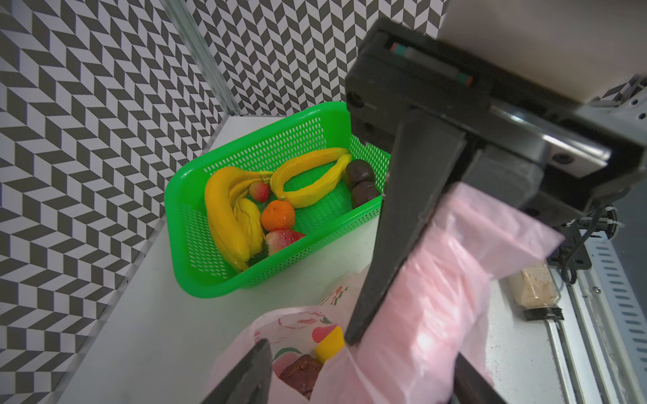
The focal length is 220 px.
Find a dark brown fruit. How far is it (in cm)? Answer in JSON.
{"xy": [358, 173], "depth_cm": 41.7}
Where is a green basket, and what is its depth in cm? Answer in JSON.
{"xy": [317, 128], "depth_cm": 47.7}
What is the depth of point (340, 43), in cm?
51.1
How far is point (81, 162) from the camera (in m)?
0.37
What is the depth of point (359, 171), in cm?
41.8
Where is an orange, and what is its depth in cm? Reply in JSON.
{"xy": [277, 217], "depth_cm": 40.1}
